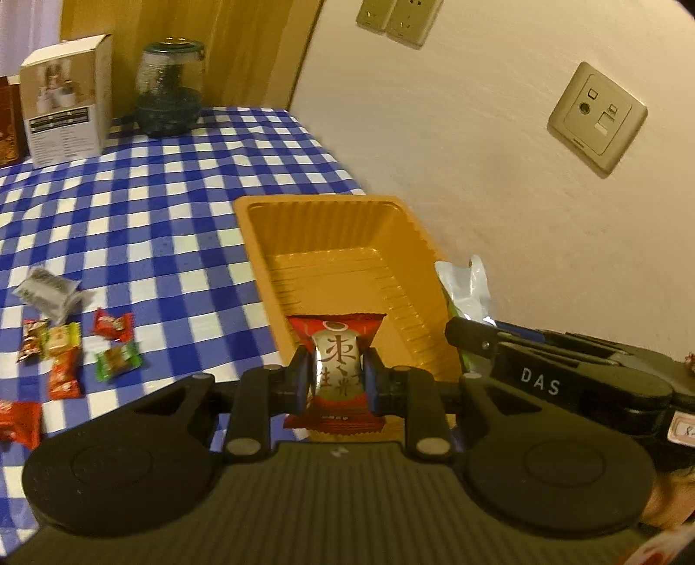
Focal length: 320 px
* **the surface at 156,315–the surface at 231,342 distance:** 8.0 cm
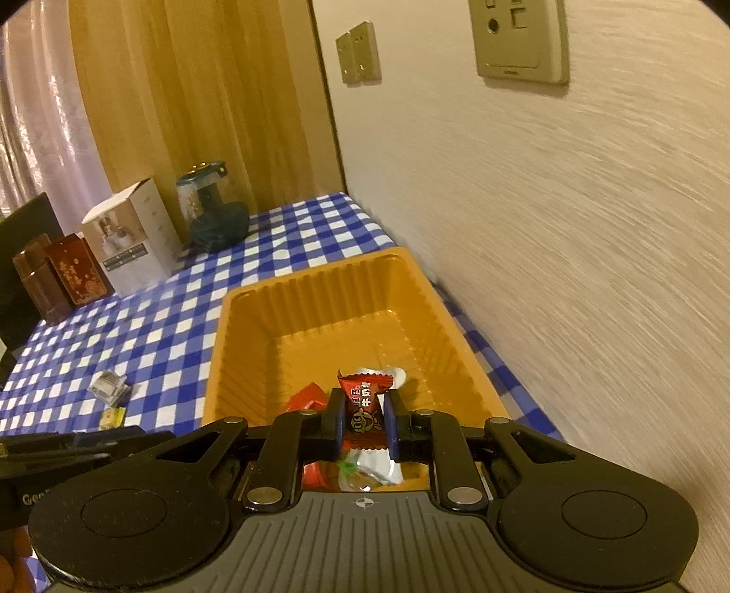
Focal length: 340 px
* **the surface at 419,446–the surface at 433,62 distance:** 31.7 cm
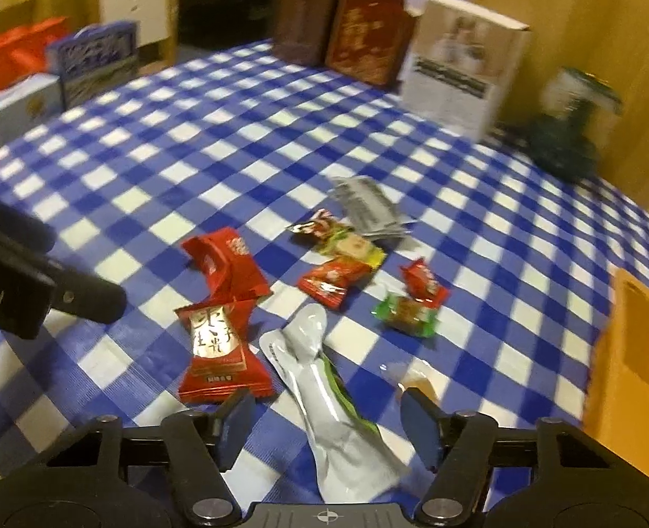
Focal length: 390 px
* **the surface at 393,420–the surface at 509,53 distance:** 47.4 cm
